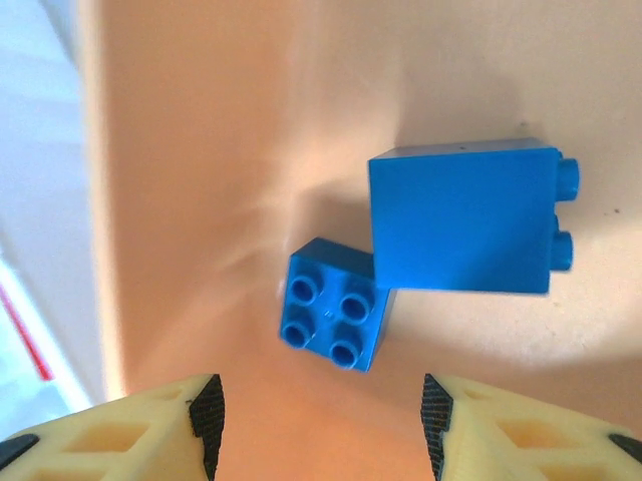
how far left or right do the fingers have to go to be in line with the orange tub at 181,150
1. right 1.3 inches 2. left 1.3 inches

2

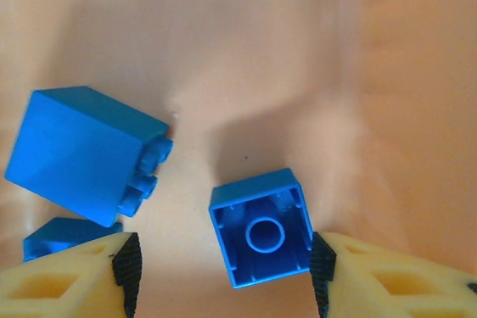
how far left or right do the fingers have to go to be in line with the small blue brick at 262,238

right 0.5 inches

